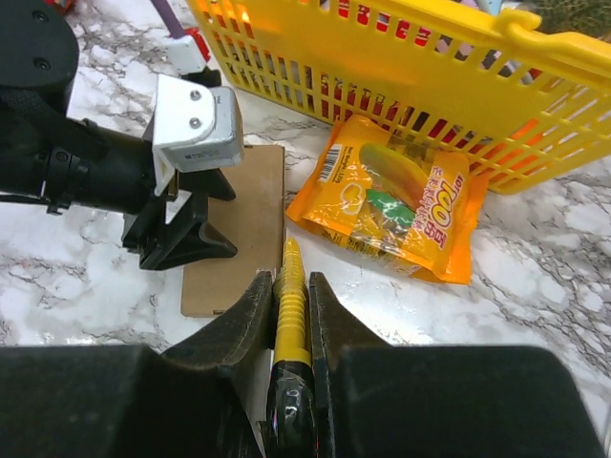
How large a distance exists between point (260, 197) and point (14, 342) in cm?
30.6

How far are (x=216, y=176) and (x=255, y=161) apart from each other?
0.074 metres

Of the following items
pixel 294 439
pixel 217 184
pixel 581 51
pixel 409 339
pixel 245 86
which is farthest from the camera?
pixel 245 86

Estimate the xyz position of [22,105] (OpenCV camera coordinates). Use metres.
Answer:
(-0.129, -0.057, 0.167)

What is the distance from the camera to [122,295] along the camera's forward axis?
0.411m

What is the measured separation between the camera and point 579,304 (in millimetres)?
412

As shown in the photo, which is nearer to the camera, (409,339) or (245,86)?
(409,339)

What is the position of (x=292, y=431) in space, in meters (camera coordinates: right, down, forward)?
(-0.003, 0.041, 0.076)

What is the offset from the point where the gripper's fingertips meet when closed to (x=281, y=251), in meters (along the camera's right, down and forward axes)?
(-0.021, 0.001, 0.226)

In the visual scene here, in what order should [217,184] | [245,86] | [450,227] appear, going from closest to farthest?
1. [217,184]
2. [450,227]
3. [245,86]

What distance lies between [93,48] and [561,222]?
0.639 meters

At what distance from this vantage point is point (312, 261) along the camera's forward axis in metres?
0.423

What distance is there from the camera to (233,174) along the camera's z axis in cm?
39.4

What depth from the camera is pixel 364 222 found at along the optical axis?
0.367m

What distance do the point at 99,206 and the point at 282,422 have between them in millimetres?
232

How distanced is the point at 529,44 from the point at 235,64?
0.303m

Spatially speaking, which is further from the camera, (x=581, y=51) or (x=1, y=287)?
(x=1, y=287)

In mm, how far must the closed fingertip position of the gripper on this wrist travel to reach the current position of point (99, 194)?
169

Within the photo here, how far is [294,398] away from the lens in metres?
0.081

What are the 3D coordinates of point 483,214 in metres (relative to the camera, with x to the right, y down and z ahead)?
(0.207, -0.020, 0.440)

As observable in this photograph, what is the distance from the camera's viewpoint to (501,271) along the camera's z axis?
0.422 metres

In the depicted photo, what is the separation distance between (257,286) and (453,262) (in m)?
0.299

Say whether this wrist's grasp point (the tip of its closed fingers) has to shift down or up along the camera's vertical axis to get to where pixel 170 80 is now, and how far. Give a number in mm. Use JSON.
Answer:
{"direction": "up", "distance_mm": 104}

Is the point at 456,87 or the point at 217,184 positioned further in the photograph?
the point at 217,184

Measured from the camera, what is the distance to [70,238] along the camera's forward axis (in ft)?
1.405

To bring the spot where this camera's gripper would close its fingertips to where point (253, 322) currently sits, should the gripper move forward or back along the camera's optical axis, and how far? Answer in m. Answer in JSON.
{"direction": "back", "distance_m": 0.055}

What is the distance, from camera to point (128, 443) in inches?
1.34
